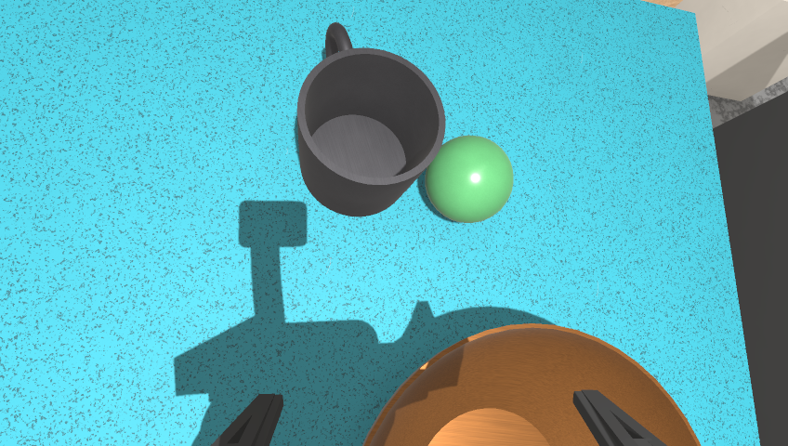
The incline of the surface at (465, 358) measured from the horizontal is 55 degrees.
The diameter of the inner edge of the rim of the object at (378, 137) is 3.4 in.
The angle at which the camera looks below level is 71 degrees.
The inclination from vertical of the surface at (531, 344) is 30 degrees.
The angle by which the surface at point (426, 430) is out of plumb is 52 degrees.
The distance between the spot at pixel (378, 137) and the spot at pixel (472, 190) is 3.8 in.
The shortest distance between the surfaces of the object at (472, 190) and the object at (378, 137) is 0.2 in.
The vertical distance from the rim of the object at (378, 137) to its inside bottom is 3.1 in.
